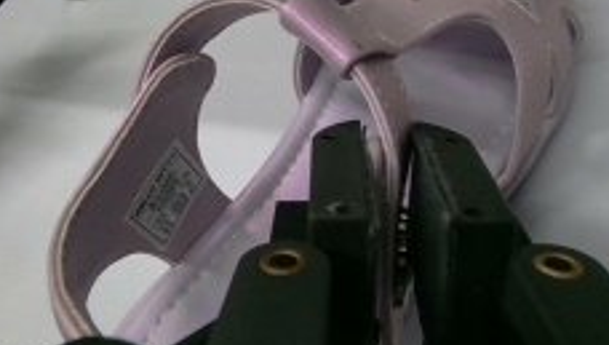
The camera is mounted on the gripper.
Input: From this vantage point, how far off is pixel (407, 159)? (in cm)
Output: 9.4
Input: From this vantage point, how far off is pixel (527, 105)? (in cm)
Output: 13.6
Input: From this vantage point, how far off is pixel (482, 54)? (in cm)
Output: 17.5
